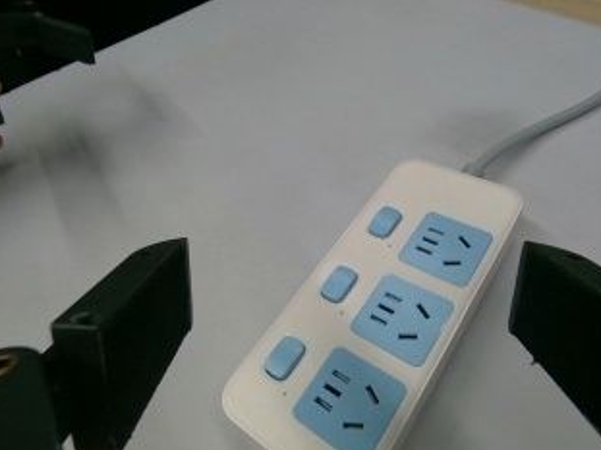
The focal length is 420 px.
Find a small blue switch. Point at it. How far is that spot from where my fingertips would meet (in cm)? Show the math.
Where the fingertips would meet: at (341, 254), depth ≈ 11.2 cm
Small blue switch: at (285, 358), depth ≈ 17.8 cm
Ahead = object depth − fingertip depth = 17.8 − 11.2 = 6.6 cm
Right of the fingertips ≈ -1.9 cm
Down from the fingertips ≈ 4.8 cm
Total distance = √(ahead² + right² + down²) = √(6.6² + (-1.9)² + 4.8²) = 8.4 cm
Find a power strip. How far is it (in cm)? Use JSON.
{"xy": [327, 389], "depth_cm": 16.8}
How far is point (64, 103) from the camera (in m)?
0.43
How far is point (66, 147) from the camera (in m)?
0.38
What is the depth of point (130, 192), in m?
0.32
